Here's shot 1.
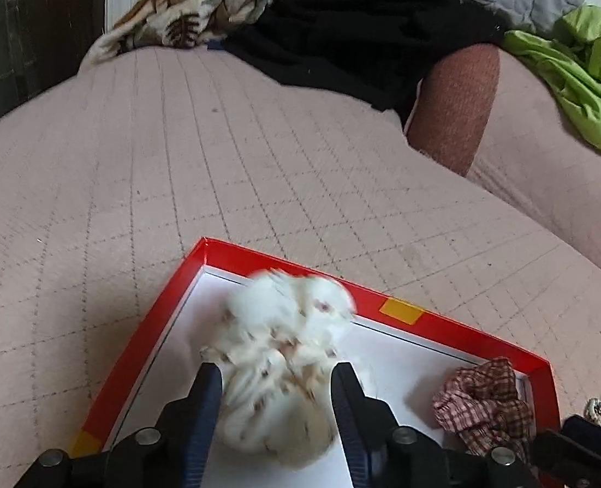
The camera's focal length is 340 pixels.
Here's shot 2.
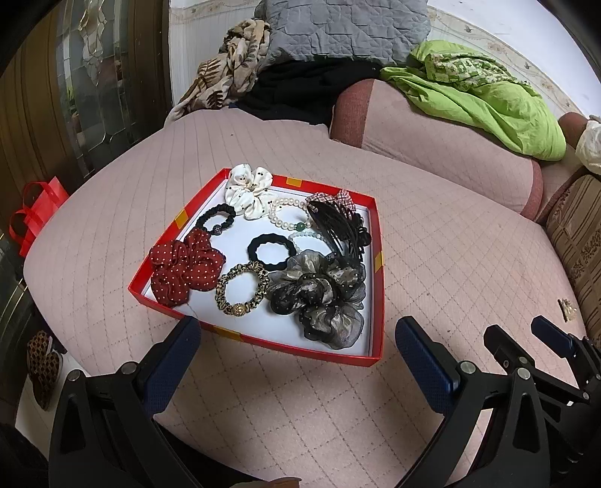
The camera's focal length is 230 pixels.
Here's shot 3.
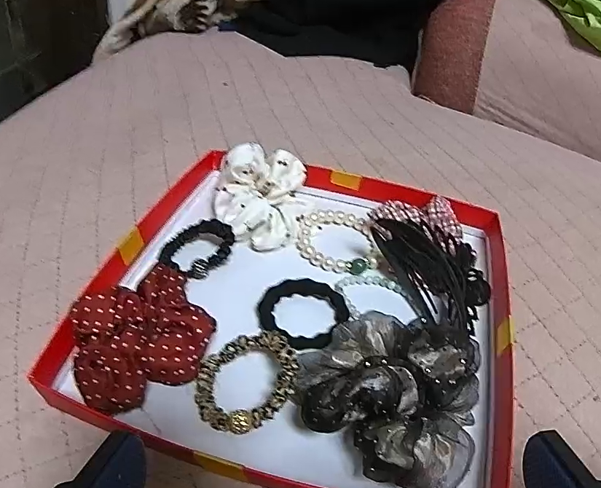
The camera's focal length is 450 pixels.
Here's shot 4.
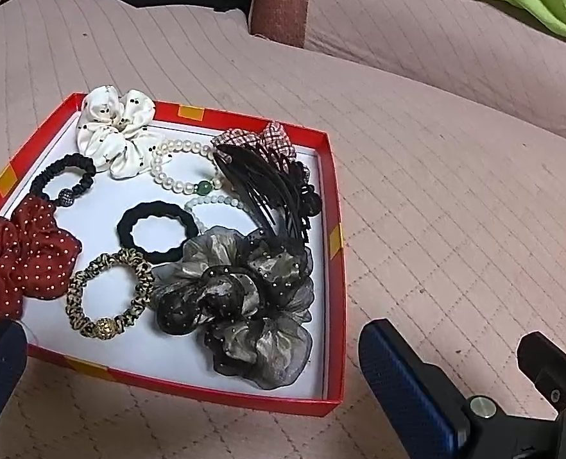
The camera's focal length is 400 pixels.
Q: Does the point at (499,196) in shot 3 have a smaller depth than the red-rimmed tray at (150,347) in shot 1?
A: No
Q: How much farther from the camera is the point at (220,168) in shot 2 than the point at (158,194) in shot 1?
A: 175 mm
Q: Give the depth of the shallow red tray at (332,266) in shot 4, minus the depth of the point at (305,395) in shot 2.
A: 102 mm
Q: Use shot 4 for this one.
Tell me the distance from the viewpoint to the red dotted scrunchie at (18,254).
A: About 211 mm
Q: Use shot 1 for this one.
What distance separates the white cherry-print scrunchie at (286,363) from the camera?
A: About 131 mm
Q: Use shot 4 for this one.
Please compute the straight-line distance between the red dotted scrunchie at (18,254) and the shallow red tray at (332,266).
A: About 216 mm
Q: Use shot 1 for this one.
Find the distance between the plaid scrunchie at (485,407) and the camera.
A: About 146 mm
